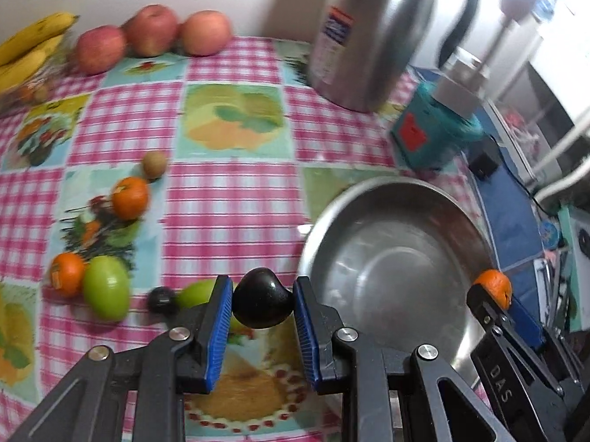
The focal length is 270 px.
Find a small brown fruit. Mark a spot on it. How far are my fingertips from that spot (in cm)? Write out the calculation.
Where the fingertips would meet: pixel (259, 282), depth: about 13.1 cm
Small brown fruit: pixel (154, 164), depth: about 22.3 cm
Ahead = object depth - fingertip depth = 22.3 - 13.1 = 9.2 cm
Right of the fingertips: about -9.3 cm
Down from the fingertips: about -7.7 cm
Straight-line distance = sqrt(ahead^2 + right^2 + down^2) = sqrt(9.2^2 + (-9.3)^2 + (-7.7)^2) = 15.2 cm
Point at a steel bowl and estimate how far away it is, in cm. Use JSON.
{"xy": [396, 267], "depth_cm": 22.9}
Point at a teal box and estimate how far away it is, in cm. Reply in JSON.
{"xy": [431, 136], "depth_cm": 23.5}
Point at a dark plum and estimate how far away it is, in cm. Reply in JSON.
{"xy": [262, 303], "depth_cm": 11.5}
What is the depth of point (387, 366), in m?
0.07
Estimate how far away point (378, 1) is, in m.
0.19
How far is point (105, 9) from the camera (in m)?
0.27
